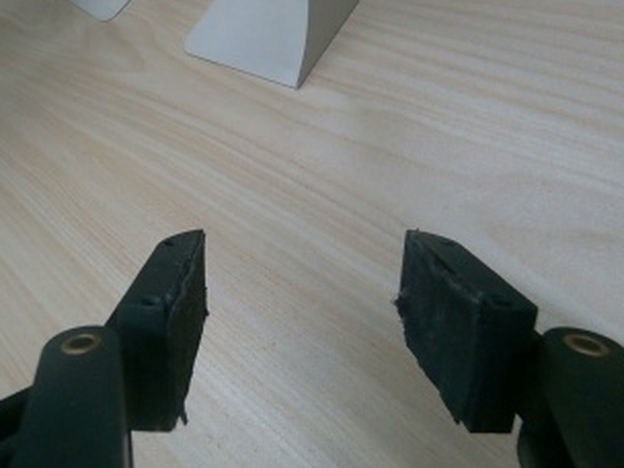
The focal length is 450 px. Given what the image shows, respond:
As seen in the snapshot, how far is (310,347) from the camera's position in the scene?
0.167 metres

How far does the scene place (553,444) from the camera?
65 mm

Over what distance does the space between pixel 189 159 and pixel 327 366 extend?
0.389ft

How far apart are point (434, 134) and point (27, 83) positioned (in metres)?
0.258

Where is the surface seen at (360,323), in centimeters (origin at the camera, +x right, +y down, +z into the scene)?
(1.7, 3.3, 16.5)

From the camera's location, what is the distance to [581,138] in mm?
170

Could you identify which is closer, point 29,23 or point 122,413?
point 122,413

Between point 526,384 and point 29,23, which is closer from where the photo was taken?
point 526,384

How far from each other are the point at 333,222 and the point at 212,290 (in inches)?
2.28

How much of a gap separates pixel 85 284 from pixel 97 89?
0.122 m

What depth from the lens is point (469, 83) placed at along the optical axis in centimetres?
18.9

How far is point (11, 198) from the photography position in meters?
0.238

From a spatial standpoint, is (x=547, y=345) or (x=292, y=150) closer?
(x=547, y=345)

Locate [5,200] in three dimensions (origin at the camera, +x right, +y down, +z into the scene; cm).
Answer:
(-17.8, -2.0, 23.9)

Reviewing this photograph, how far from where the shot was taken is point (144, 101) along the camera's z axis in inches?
9.32

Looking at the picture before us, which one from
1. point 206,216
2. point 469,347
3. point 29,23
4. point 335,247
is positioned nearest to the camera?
point 469,347

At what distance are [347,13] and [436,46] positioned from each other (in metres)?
0.047

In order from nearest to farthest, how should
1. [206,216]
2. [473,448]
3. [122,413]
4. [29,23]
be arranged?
[122,413]
[473,448]
[206,216]
[29,23]

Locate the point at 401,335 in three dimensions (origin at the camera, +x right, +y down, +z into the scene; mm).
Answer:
(31, 36, 161)

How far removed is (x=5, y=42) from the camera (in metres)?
0.298

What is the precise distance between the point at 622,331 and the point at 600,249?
0.087 feet

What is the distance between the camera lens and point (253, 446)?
15.9 centimetres

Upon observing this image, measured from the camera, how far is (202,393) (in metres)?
0.170
